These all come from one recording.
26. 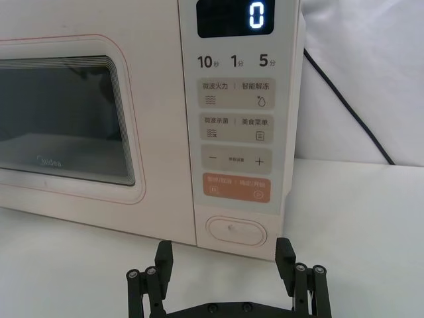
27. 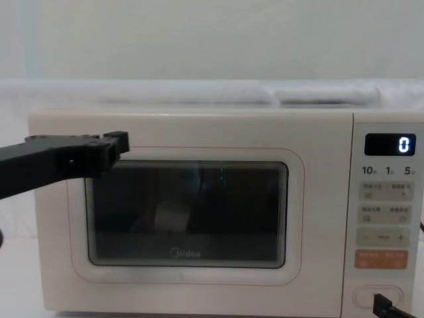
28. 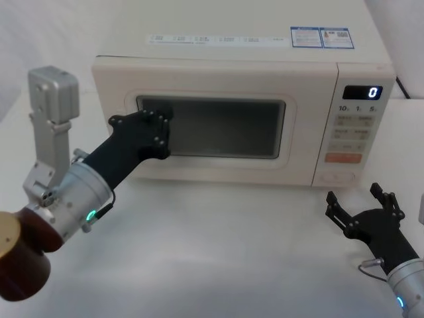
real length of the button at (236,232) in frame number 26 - 5.8 centimeters
